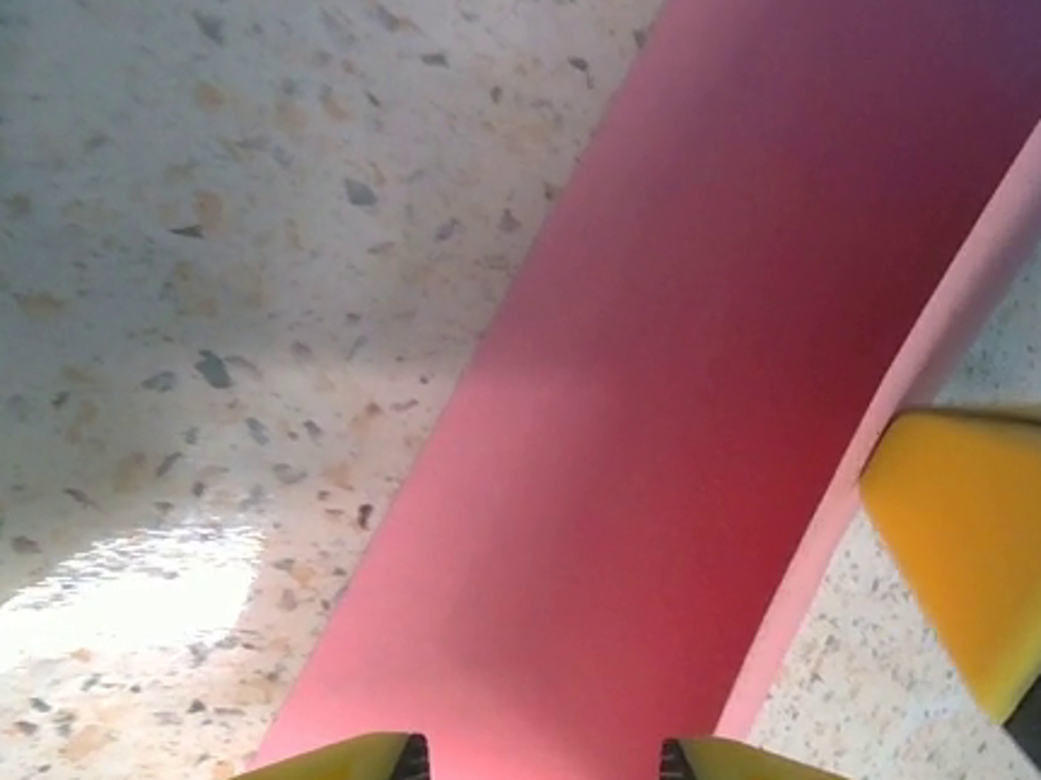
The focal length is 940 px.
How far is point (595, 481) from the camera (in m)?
0.14
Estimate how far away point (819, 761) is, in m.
0.22
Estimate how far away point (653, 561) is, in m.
0.15
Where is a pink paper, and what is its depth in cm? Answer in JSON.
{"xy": [701, 351], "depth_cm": 14.3}
